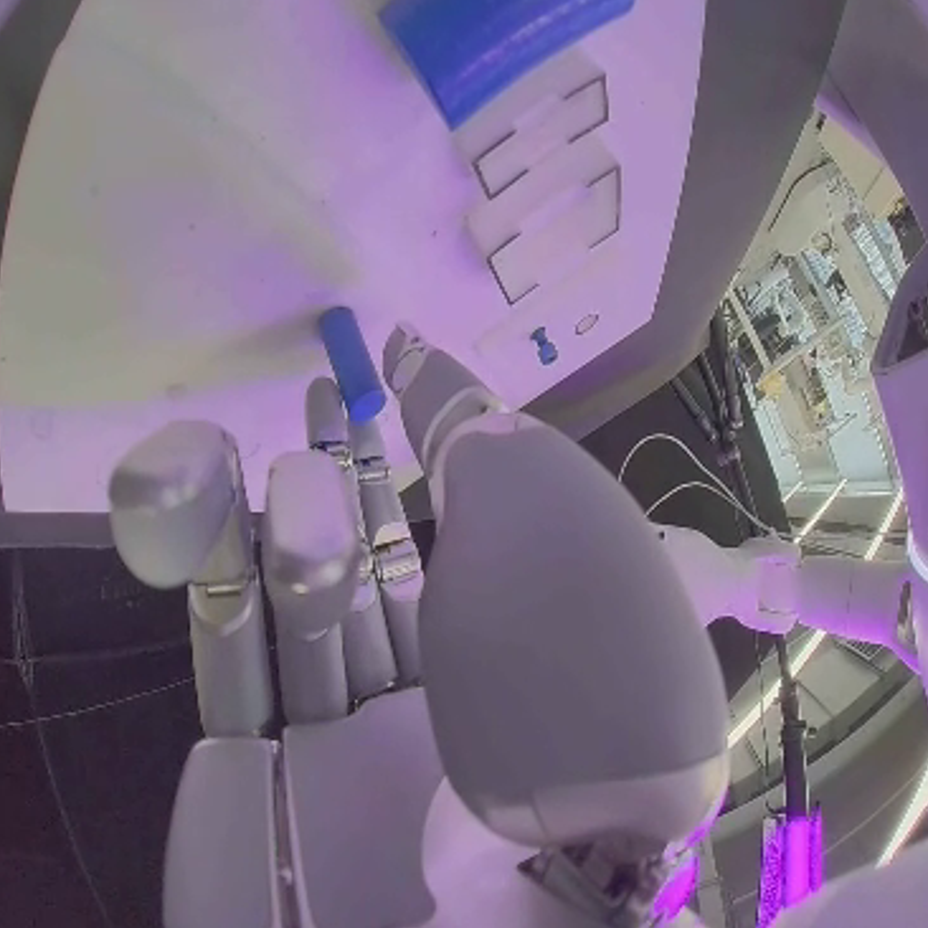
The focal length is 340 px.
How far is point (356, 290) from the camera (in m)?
0.14
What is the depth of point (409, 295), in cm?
15.8
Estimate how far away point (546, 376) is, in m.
0.32
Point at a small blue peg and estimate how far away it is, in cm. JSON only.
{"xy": [351, 363], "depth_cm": 12.7}
